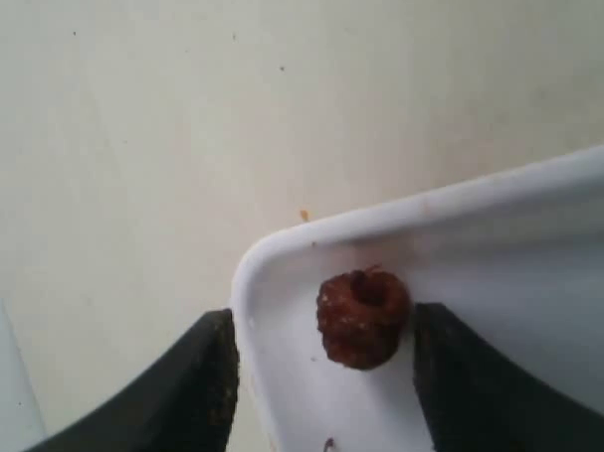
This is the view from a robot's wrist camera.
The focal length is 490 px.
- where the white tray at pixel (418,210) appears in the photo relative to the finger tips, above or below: Above.
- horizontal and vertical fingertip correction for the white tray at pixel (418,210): 2.3 centimetres to the right, then 3.0 centimetres up.
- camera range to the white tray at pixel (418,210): 12.0 centimetres.
